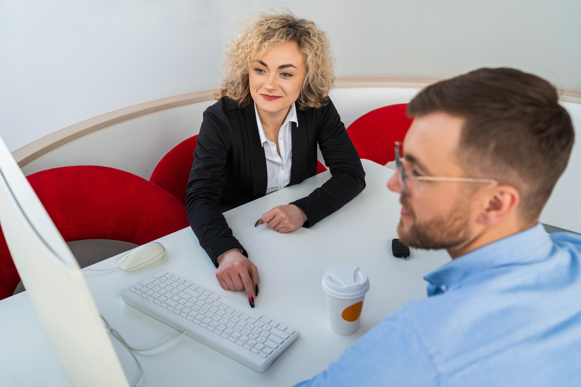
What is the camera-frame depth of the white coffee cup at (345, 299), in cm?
75.3
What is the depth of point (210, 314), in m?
0.824
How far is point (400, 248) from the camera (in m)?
1.028
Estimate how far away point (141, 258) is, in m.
1.011
